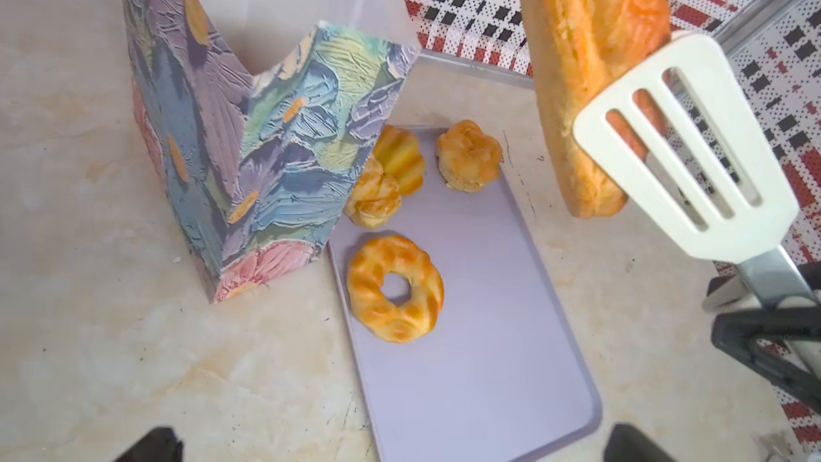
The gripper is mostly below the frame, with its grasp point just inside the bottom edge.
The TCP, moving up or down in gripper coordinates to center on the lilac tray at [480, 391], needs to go 27.3 centimetres down.
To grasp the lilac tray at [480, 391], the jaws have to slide right.
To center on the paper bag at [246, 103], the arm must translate left.
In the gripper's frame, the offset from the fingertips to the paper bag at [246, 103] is 6.2 centimetres left, 3.9 centimetres up and 13.0 centimetres forward.
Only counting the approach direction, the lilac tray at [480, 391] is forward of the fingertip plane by 25.6 centimetres.
